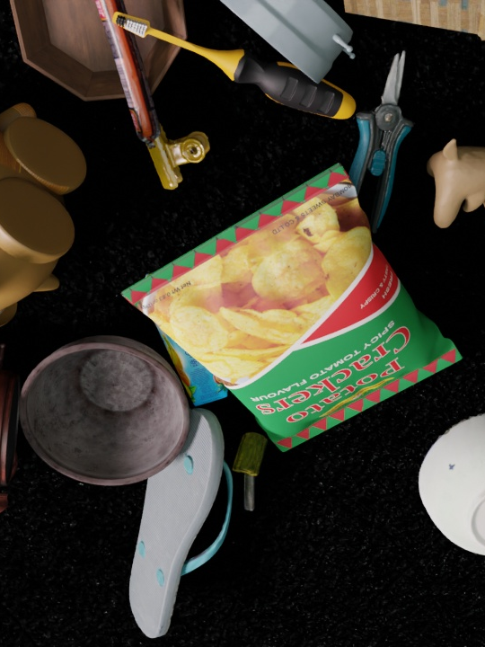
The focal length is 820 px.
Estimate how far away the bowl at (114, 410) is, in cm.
73.8
